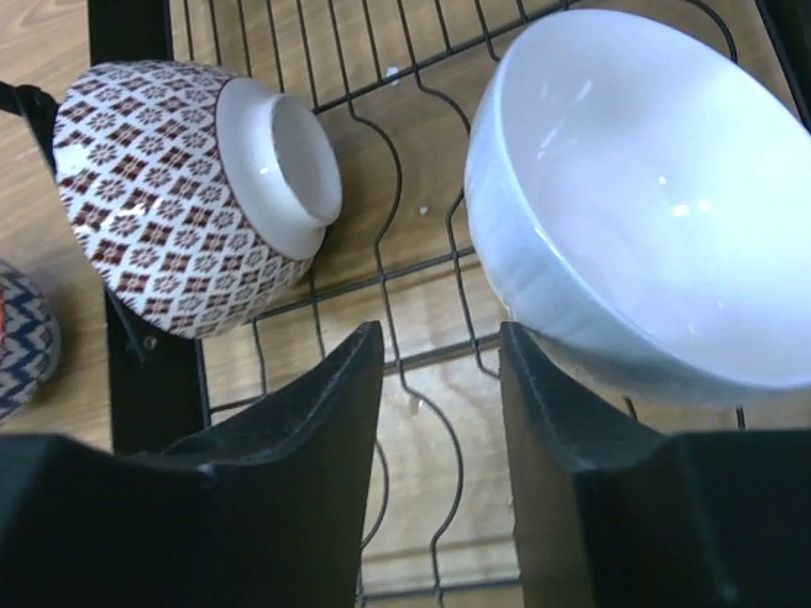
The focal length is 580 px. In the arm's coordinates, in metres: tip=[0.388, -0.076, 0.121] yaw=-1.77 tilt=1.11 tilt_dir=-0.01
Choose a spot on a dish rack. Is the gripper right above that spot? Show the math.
Dish rack: pixel (376, 12)
Spot straight below the gripper: (536, 351)
Gap right in the image ≈ -0.077 m
Gap up in the image ≈ 0.177 m
Image right, in the arm's axes = (cos(yaw), sin(yaw)) = (cos(-1.77), sin(-1.77)) = (-0.198, -0.980)
Image up, in the arm's axes = (-sin(yaw), cos(yaw)) = (0.980, -0.198)
Move = gap right · image right + gap up · image up = -0.077 · (-0.198, -0.980) + 0.177 · (0.980, -0.198) = (0.189, 0.040) m
New position = tip + move = (0.388, -0.076) + (0.189, 0.040) = (0.577, -0.036) m
Length of the move = √(0.189² + 0.040²) = 0.193 m
Lined up (within 0.02 m)? 0.193 ≥ 0.02, so no
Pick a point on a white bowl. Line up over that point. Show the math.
White bowl: pixel (729, 214)
Spot straight below the gripper: (536, 351)
Gap right in the image ≈ 0.075 m
Gap up in the image ≈ 0.037 m
Image right, in the arm's axes = (cos(yaw), sin(yaw)) = (cos(-1.77), sin(-1.77)) = (-0.198, -0.980)
Image up, in the arm's axes = (-sin(yaw), cos(yaw)) = (0.980, -0.198)
Move = gap right · image right + gap up · image up = 0.075 · (-0.198, -0.980) + 0.037 · (0.980, -0.198) = (0.021, -0.081) m
New position = tip + move = (0.388, -0.076) + (0.021, -0.081) = (0.409, -0.157) m
Length of the move = √(0.021² + (-0.081)²) = 0.084 m
Lined up before moving (within 0.02 m)? 0.084 ≥ 0.02, so no
